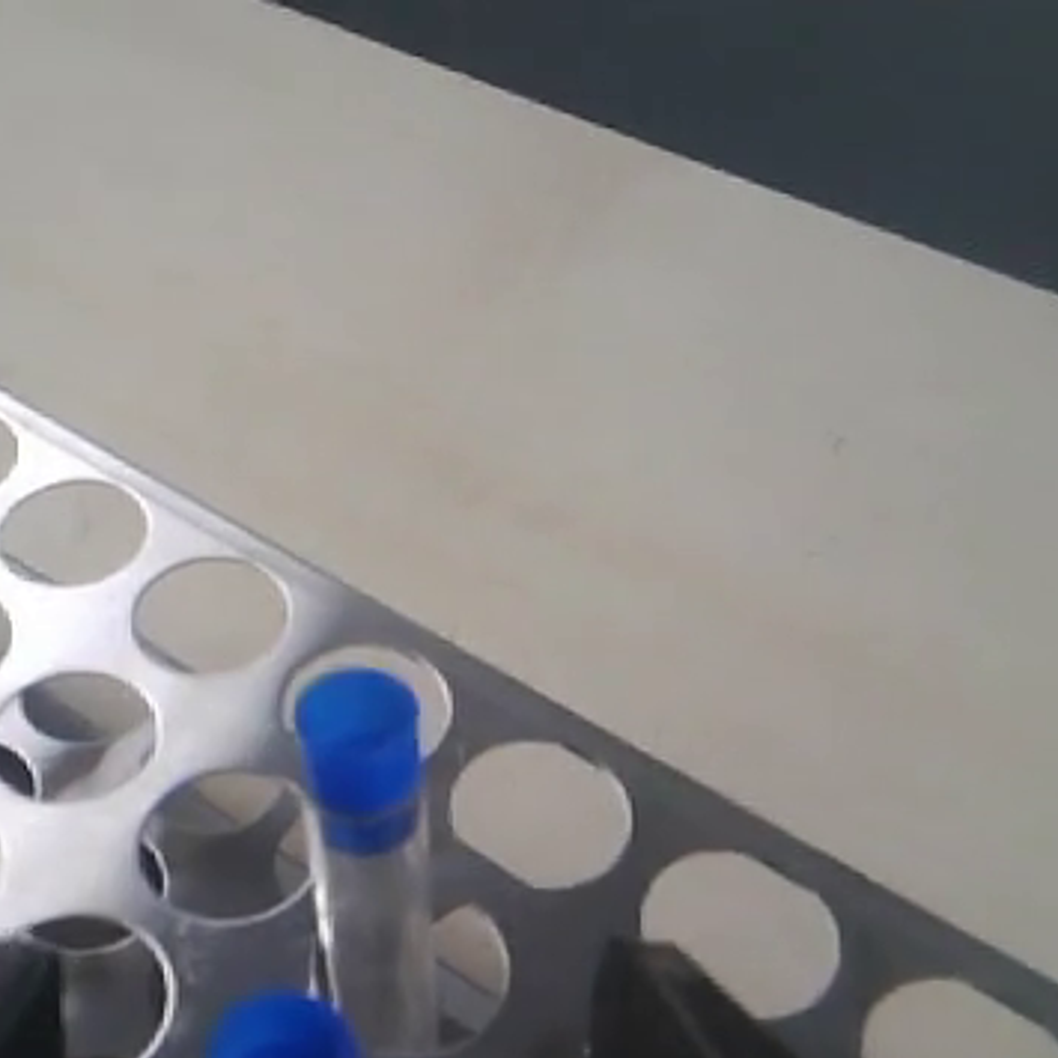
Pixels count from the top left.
Query: Along the viewing direction, how far away is the blue-capped tube at (359, 716)?
Options: 21.3 cm | 13.6 cm | 33.3 cm
Result: 13.6 cm
Query: how wide the blue-capped tube at (359, 716) is, in cm?
Result: 1.1 cm
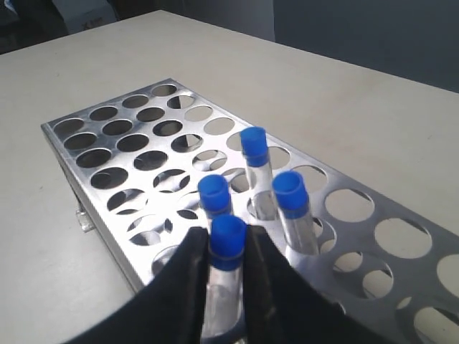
Query: Along the viewing direction, how far away is the blue-capped tube at (290, 193)?
Options: 12.2 cm | 6.9 cm
Result: 12.2 cm
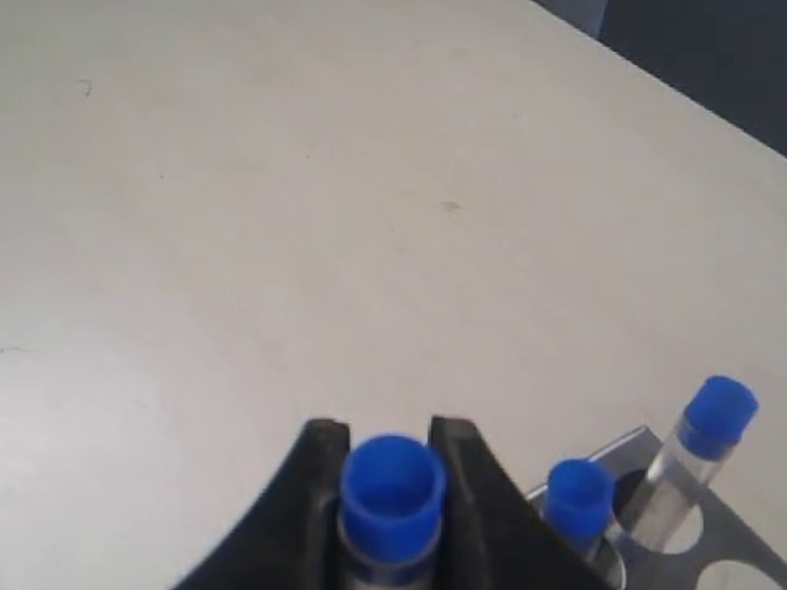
Query: Along the viewing direction, how far away is the blue-capped tube at (709, 428)?
Options: 17.4 cm | 11.3 cm | 7.4 cm
Result: 17.4 cm
